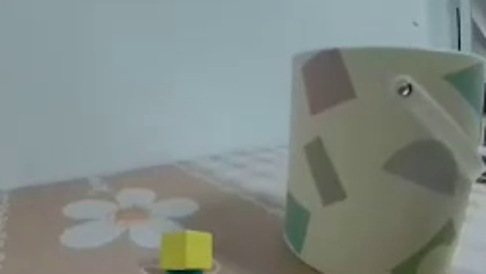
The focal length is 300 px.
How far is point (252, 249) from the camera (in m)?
0.281
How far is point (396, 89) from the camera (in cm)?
17.9
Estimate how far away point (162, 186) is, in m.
0.468
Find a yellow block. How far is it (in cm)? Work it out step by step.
Position in the image: (187, 249)
Endpoints: (162, 250), (211, 250)
Apparent size = 211 - 162 = 49 px
Physical size ≈ 3.9 cm
Distance from the camera = focal length · physical size / apparent size = 300 · 3.9 / 49 = 23.9 cm
